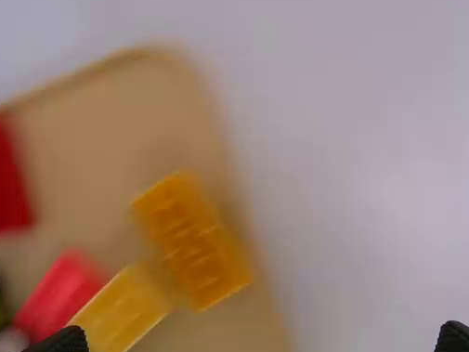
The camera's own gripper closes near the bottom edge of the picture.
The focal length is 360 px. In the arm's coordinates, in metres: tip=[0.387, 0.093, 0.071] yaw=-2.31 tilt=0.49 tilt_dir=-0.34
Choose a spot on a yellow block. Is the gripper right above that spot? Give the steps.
Yellow block: at (175, 217)
Going straight down, the gripper lands at: (301, 275)
Error right in the image ≈ -0.057 m
Error up in the image ≈ 0.032 m
Image right, in the arm's axes = (cos(yaw), sin(yaw)) = (cos(-2.31), sin(-2.31)) = (-0.674, -0.739)
Image up, in the arm's axes = (-sin(yaw), cos(yaw)) = (0.739, -0.674)
Move = error right · image right + error up · image up = -0.057 · (-0.674, -0.739) + 0.032 · (0.739, -0.674) = (0.062, 0.021) m
New position = tip + move = (0.387, 0.093) + (0.062, 0.021) = (0.449, 0.114) m
Distance to move = √(0.062² + 0.021²) = 0.065 m
Lined up (within 0.02 m)? 0.065 ≥ 0.02, so no
